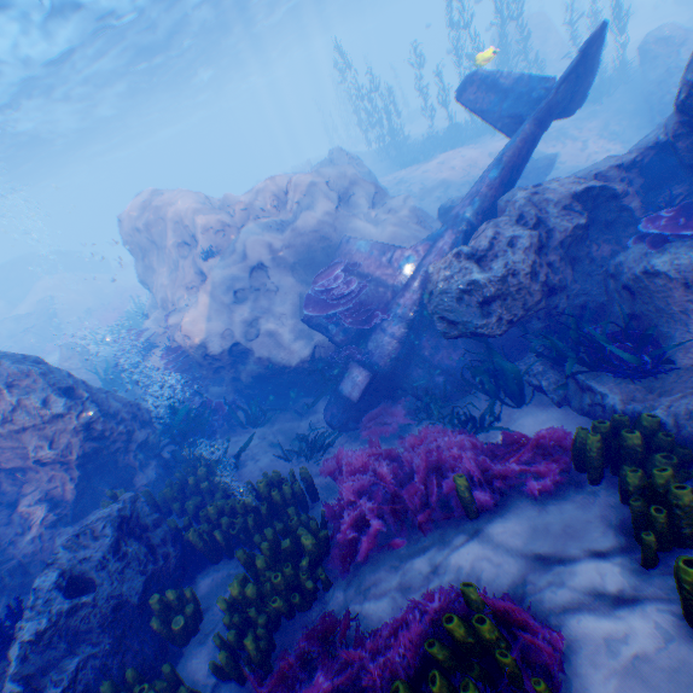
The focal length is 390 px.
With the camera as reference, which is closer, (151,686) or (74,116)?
(151,686)

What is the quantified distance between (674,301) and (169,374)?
11720 mm

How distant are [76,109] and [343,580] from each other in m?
35.8

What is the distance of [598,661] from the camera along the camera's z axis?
9.25ft

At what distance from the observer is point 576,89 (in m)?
9.46

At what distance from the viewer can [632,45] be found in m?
26.4

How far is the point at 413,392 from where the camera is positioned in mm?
8856

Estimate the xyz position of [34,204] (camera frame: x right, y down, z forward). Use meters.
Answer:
(-50.37, -22.86, 60.32)

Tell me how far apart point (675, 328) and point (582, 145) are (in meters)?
15.7

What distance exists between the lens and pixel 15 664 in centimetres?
377

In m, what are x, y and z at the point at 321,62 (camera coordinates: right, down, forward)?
(-5.22, -58.28, 78.68)

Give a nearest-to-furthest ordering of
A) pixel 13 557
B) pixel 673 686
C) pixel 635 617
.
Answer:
1. pixel 673 686
2. pixel 635 617
3. pixel 13 557

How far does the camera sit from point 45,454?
23.0 ft

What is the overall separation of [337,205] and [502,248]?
246 inches

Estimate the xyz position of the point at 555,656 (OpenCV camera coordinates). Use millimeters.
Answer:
(1521, 2259, 2890)

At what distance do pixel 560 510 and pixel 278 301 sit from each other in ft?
27.3

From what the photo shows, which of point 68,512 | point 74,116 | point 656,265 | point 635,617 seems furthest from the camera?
point 74,116

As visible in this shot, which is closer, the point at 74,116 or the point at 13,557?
the point at 13,557

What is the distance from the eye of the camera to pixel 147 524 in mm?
5671

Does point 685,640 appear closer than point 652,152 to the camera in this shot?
Yes

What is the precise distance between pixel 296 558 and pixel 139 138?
63407 millimetres

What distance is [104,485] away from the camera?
7814 mm

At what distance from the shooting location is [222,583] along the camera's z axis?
542 centimetres
